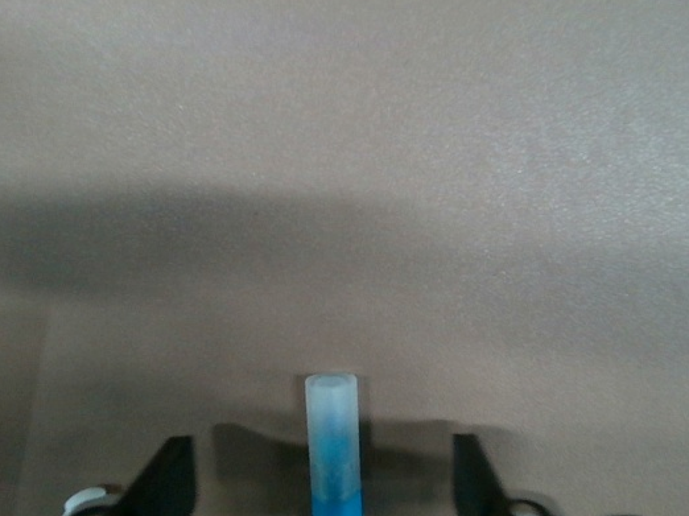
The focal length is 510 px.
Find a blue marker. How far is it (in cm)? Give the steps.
Pixel: (334, 475)
Endpoints: (310, 478), (360, 476)
Apparent size = √((360 − 310)² + (478 − 476)²) = 50 px
Real size ≈ 1.4 cm
Depth = focal length × real size / apparent size = 510 × 1.4 / 50 = 14.3 cm
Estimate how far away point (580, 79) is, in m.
0.139
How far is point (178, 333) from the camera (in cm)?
15.3
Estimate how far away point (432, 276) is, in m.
0.147
